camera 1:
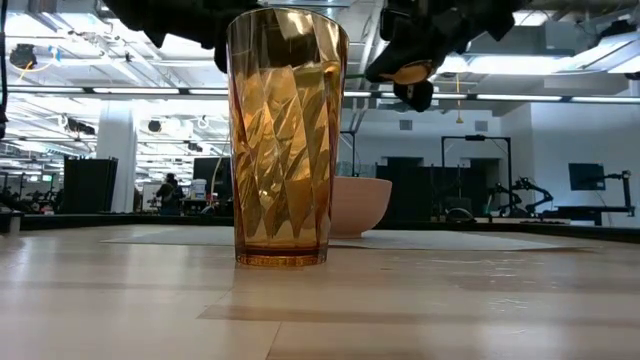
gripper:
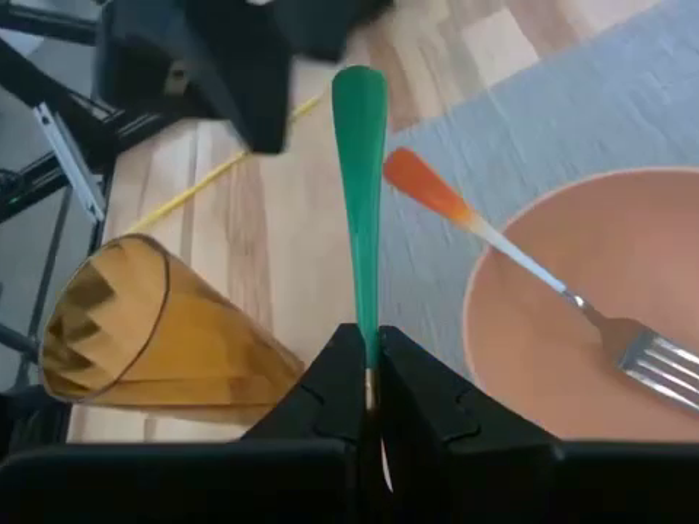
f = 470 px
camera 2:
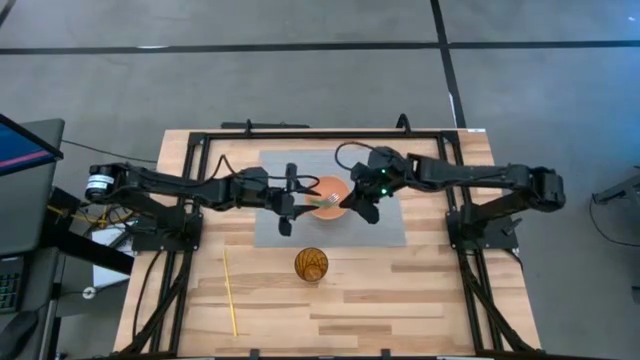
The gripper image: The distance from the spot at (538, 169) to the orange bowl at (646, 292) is four inches.
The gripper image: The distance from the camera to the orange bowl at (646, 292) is ten inches.
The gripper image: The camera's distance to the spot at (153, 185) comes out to twenty inches.
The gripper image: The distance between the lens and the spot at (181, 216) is nineteen inches.
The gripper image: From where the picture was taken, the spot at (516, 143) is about thirteen inches away.
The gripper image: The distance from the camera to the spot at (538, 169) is thirteen inches.
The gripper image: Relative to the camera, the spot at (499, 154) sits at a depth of thirteen inches.
